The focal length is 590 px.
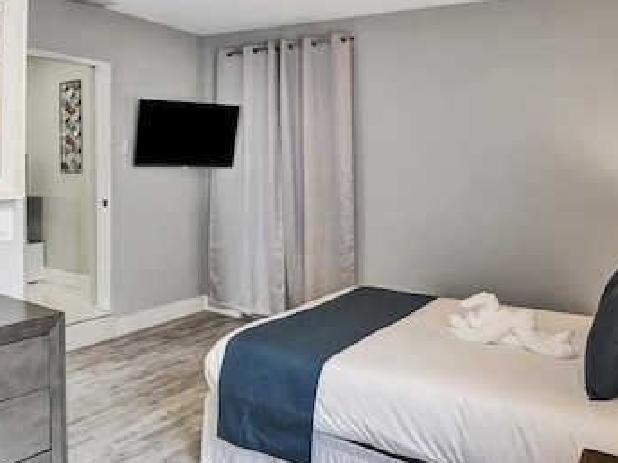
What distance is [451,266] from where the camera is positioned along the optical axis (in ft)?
14.9

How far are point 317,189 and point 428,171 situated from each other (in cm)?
87

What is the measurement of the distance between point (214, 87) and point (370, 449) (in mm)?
3781

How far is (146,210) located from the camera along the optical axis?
15.8 ft

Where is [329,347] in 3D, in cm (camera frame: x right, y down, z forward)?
(8, 50, 263)

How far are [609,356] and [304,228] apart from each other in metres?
2.99

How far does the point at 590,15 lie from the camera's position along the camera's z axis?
4.02 meters

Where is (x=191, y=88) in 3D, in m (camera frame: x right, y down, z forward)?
(-1.08, -1.31, 5.21)

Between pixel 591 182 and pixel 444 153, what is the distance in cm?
93

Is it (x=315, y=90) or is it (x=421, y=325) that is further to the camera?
(x=315, y=90)

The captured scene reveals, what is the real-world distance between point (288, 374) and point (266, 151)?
9.51 ft

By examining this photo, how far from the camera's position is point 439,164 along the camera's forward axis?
4.52 m

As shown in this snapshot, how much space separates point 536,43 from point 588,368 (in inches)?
106

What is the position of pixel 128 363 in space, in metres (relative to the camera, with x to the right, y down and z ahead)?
(-1.26, 0.92, 3.99)

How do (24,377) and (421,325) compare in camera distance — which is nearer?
(24,377)

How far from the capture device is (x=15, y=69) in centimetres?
189

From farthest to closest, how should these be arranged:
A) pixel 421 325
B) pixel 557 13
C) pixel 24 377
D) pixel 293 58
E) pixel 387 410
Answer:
pixel 293 58
pixel 557 13
pixel 421 325
pixel 387 410
pixel 24 377

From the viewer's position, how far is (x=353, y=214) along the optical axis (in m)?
4.76

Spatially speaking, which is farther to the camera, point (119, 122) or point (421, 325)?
point (119, 122)

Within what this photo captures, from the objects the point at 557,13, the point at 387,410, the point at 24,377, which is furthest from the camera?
the point at 557,13

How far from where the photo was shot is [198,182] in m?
5.35

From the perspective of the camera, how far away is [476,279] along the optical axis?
447cm

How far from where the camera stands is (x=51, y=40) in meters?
3.81
